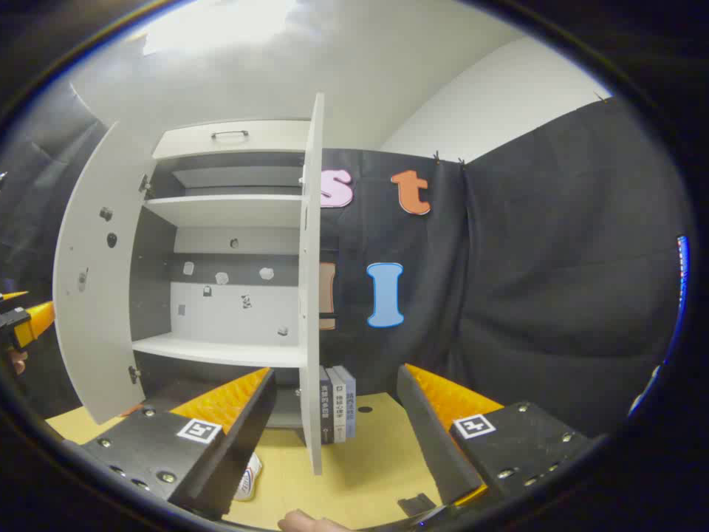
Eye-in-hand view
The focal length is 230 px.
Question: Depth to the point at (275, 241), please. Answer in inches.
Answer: 28.4

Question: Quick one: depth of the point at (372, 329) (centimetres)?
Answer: 91.6

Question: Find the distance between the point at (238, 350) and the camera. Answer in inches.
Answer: 20.6

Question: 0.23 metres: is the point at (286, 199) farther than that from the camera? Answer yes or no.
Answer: Yes.

